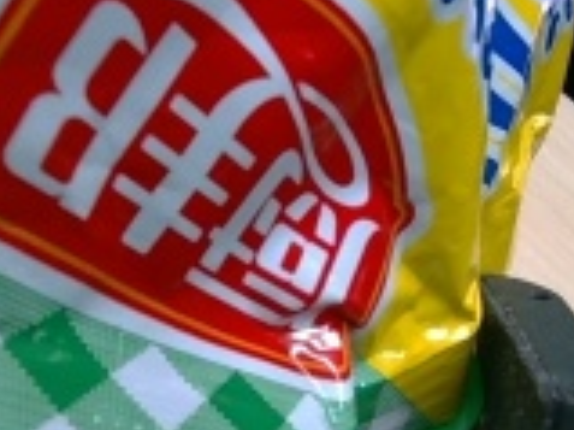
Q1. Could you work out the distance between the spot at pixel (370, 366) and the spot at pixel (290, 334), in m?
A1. 0.015 metres

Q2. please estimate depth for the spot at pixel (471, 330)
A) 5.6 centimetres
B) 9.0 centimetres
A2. B) 9.0 centimetres

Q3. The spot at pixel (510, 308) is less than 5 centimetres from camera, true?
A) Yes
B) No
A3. B) No

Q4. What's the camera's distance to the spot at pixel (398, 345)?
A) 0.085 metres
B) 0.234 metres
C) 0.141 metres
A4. A) 0.085 metres

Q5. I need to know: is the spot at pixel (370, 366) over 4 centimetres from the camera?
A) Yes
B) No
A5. A) Yes

